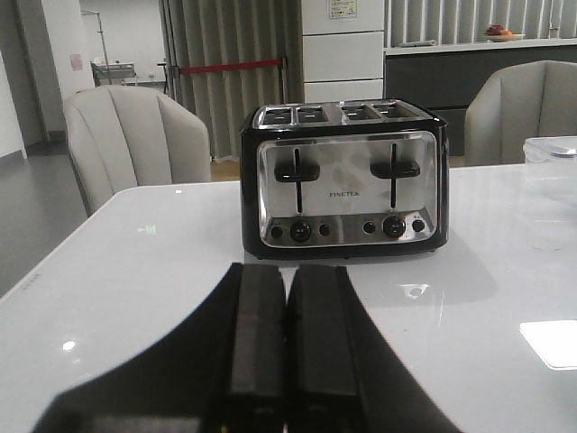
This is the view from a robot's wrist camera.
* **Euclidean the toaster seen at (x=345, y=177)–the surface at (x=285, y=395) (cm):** 46
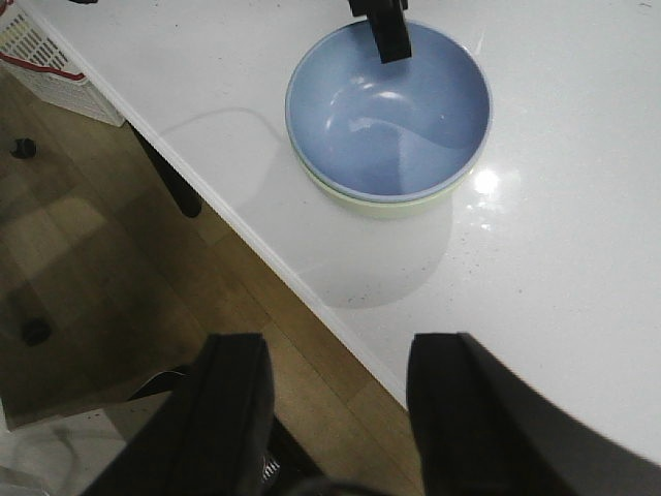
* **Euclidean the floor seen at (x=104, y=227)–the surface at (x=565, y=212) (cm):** 120
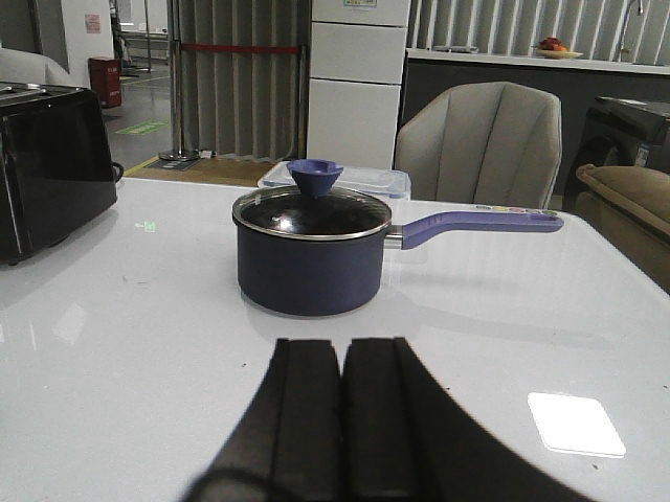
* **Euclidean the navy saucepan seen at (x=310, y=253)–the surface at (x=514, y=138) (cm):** 118
